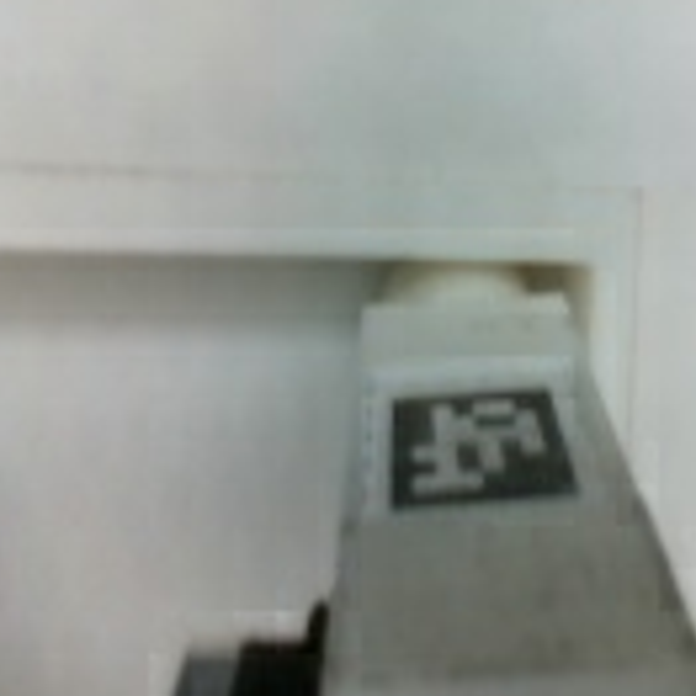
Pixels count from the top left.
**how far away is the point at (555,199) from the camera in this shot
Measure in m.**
From the viewpoint of this photo, the point at (555,199) is 0.124 meters away.

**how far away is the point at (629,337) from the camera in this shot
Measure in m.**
From the viewpoint of this photo, the point at (629,337) is 0.127 meters away.

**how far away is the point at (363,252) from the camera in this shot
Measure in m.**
From the viewpoint of this photo, the point at (363,252) is 0.128 meters away.

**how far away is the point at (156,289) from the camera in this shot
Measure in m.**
From the viewpoint of this photo, the point at (156,289) is 0.159 meters away.

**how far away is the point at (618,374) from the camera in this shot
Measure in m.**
From the viewpoint of this photo, the point at (618,374) is 0.128 meters away.

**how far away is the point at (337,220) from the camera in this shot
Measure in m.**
From the viewpoint of this photo, the point at (337,220) is 0.127 meters away.

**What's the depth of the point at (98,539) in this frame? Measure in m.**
The camera sees the point at (98,539) at a depth of 0.168 meters.

